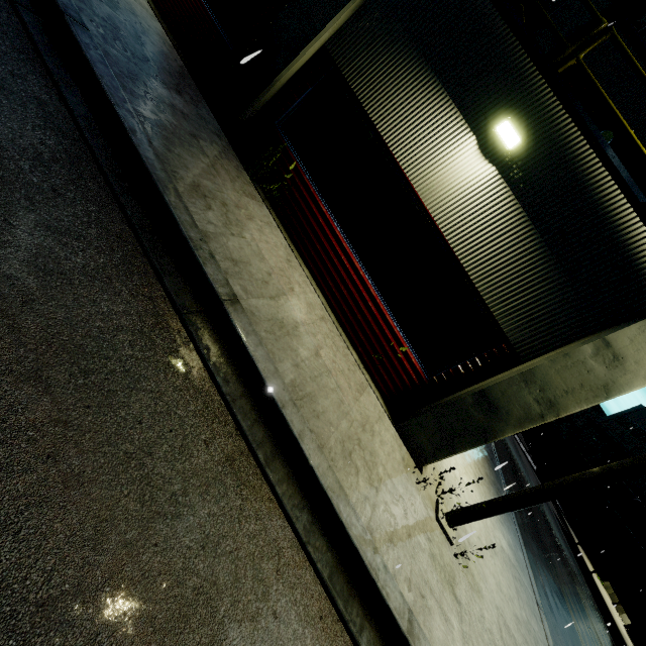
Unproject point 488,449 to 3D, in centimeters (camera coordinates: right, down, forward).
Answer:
(700, 537, 1370)

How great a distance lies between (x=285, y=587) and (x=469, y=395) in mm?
4362

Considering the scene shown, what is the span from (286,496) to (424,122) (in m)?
6.24

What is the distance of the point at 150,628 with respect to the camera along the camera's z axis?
190cm

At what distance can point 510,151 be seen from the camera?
5.28 meters

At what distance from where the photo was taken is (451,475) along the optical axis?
7469 mm

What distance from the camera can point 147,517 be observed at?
2184mm

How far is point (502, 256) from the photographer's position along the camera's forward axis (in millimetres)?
5559

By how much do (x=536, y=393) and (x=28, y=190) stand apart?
23.0 feet

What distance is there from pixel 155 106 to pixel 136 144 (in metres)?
1.44

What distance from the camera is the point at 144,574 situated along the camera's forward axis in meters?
2.01

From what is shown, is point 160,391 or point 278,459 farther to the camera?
point 278,459

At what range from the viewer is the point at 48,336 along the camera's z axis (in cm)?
225

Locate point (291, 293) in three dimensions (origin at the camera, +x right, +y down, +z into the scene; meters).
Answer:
(-0.52, -0.49, 5.29)

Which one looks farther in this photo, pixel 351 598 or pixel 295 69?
pixel 295 69

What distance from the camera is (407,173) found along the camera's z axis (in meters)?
5.94

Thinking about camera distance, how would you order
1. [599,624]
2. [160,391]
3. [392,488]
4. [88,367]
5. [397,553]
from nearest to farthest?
1. [88,367]
2. [160,391]
3. [397,553]
4. [392,488]
5. [599,624]

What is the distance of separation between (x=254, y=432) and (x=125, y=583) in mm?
1527

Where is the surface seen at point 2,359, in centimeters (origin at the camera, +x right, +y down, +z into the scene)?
(-196, 22, 197)

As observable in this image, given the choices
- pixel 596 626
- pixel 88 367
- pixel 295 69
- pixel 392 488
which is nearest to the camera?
pixel 88 367

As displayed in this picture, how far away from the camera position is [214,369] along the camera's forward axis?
3.28 metres

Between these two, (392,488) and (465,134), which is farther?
(465,134)

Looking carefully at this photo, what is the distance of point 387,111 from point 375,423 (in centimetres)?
560
